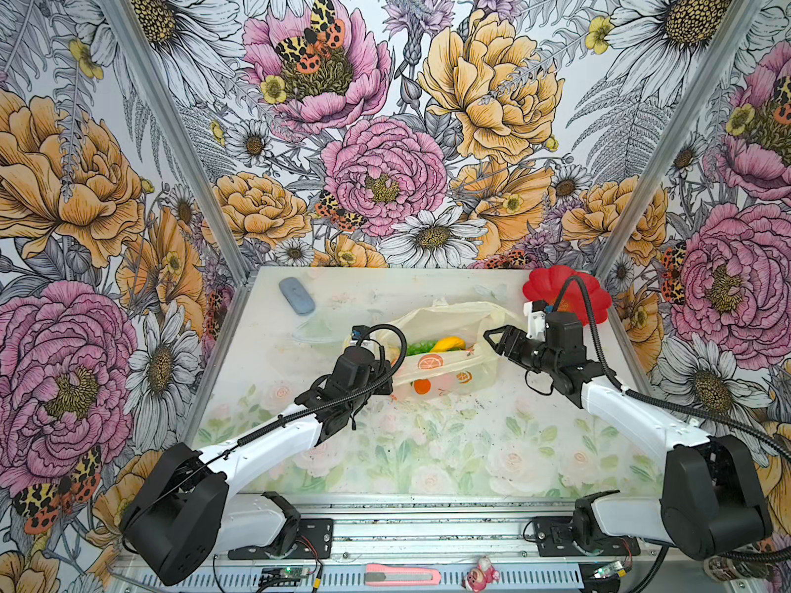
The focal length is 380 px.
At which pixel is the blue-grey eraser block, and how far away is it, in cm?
(297, 297), 113.0 cm
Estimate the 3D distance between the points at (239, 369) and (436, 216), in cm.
70.4
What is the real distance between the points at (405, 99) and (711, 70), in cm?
65.5
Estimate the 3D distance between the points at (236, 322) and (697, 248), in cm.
122.5
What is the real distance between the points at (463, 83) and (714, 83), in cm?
53.6
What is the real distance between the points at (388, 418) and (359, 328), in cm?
28.0
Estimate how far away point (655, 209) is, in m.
1.012
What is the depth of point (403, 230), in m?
1.148
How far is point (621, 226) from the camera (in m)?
1.116
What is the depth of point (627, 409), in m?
0.539
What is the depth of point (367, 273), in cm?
127.5
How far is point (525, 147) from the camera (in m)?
0.960
